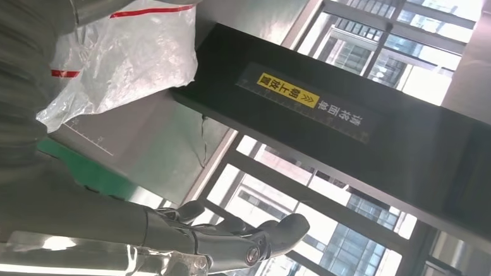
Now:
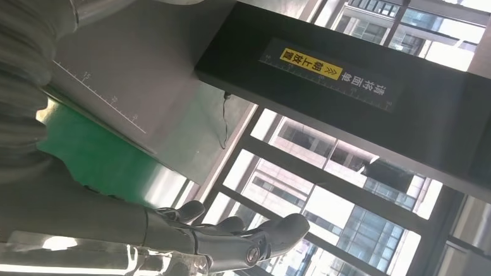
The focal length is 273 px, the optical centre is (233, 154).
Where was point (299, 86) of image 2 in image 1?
[276, 113]
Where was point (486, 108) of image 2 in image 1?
[460, 144]
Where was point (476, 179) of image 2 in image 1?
[450, 217]
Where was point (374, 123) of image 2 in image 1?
[350, 154]
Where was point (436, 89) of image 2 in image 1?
[412, 122]
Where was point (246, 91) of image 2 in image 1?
[222, 116]
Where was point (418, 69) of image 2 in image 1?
[395, 101]
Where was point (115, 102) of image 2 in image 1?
[76, 125]
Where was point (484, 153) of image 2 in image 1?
[458, 190]
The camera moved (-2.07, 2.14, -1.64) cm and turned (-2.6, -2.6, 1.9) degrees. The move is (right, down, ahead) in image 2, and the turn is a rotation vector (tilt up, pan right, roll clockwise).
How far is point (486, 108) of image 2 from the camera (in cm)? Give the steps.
Same point in image 1: (460, 144)
Lens distortion: small
With the camera's turn undone = (460, 144) rotated by (2.6, 2.6, -1.9) degrees = (482, 123)
Parallax in y = 123 - 108 = 15 px
Pixels from centre = 123 - 154 = -31 px
Depth = (focal length * move down - pixels from centre * move ahead) / parallax = (273 * 2.14 - (-31) * (-1.64)) / 15 = (584.22 - 50.84) / 15 = 533.38 / 15 = 35.6 cm
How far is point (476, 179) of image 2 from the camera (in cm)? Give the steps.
Same point in image 1: (450, 217)
Lens distortion: small
With the camera's turn undone = (450, 217) rotated by (2.6, 2.6, -1.9) degrees = (471, 199)
Parallax in y = 199 - 179 = 20 px
Pixels from centre = 199 - 154 = 45 px
Depth = (focal length * move down - pixels from centre * move ahead) / parallax = (273 * 2.14 - 45 * (-1.64)) / 20 = (584.22 - (-73.8)) / 20 = 658.02 / 20 = 32.9 cm
